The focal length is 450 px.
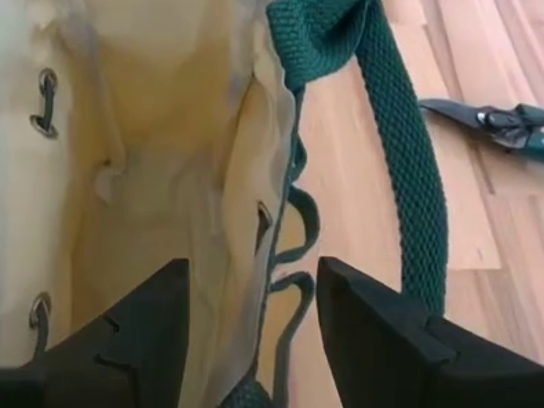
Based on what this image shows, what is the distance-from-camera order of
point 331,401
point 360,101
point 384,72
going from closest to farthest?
point 384,72
point 331,401
point 360,101

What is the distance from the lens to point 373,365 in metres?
0.081

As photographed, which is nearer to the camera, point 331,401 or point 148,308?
point 148,308

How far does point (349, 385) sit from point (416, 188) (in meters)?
0.049

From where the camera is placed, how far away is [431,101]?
0.331 metres

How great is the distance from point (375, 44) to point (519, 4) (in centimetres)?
38.1

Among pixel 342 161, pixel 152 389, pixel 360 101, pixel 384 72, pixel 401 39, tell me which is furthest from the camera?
pixel 401 39

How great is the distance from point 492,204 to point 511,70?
0.419 feet

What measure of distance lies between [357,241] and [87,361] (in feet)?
0.772

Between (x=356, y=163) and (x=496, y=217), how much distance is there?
0.312ft

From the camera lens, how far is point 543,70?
0.377 metres

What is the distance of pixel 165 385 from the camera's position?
0.074 meters

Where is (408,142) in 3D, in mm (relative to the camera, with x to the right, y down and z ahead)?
(32, -15, 112)

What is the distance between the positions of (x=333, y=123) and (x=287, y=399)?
181 millimetres

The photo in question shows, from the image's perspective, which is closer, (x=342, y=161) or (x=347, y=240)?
(x=347, y=240)

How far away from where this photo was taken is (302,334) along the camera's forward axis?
0.248 meters

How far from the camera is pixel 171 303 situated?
77 mm

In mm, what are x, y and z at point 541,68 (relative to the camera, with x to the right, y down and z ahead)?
(211, -107, 379)

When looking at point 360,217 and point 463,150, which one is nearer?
point 360,217

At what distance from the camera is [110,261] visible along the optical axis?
0.214 m

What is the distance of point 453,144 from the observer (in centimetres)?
32.8

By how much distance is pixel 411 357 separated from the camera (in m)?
0.069

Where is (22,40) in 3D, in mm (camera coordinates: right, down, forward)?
(-69, -46, 116)
